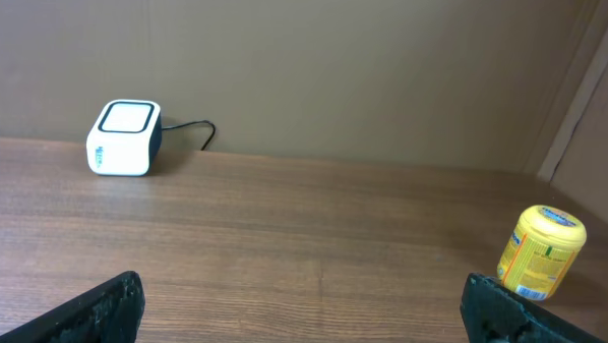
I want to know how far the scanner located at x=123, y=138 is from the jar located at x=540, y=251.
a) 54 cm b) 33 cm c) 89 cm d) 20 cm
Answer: a)
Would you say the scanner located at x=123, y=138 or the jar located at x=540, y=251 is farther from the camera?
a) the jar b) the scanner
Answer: b)
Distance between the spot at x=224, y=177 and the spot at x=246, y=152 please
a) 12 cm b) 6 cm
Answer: a)
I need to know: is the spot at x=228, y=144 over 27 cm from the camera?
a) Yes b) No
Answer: a)
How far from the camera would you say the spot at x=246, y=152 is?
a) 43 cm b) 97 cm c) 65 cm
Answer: c)
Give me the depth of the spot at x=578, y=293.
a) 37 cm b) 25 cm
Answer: a)
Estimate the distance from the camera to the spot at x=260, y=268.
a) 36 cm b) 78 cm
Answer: a)
